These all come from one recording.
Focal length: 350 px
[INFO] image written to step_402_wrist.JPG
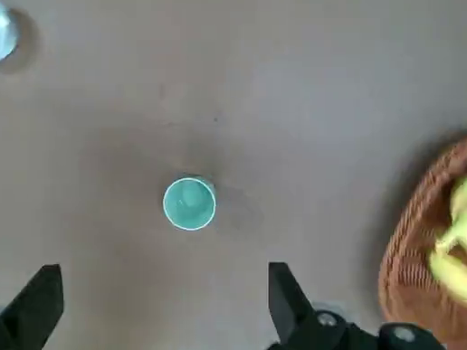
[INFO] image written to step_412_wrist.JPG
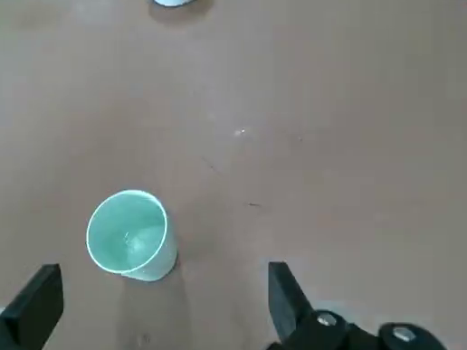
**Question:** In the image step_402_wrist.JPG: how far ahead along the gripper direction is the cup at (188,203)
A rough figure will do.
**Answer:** Something like 410 mm.

